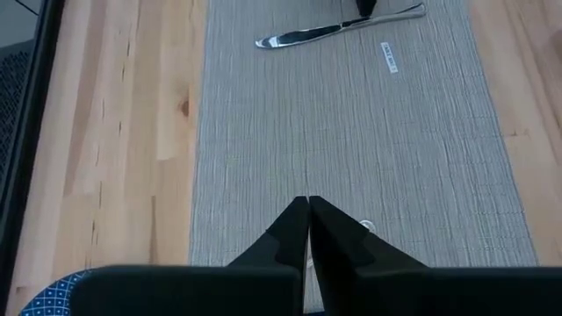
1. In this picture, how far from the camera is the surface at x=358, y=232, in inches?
about 2.9 in
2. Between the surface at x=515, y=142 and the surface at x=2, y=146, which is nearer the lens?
the surface at x=515, y=142
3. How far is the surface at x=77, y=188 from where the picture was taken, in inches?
about 14.7 in
